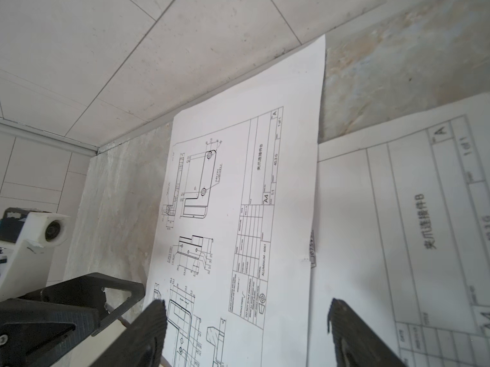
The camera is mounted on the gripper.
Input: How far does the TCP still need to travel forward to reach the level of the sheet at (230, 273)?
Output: About 2.5 in, forward only.
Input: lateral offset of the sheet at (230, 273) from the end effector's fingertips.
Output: Estimate: 0.5 in left.
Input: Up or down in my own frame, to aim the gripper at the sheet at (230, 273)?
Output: Go down.
